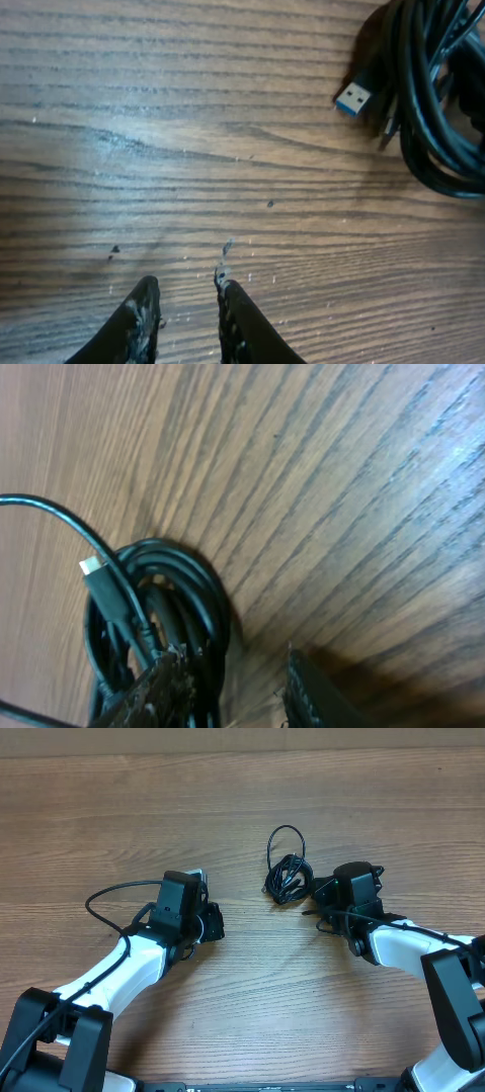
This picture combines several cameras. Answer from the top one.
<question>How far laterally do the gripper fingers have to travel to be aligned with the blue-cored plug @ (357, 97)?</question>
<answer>8.0 centimetres to the right</answer>
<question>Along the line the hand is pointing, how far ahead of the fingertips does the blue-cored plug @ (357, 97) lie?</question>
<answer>9.4 centimetres</answer>
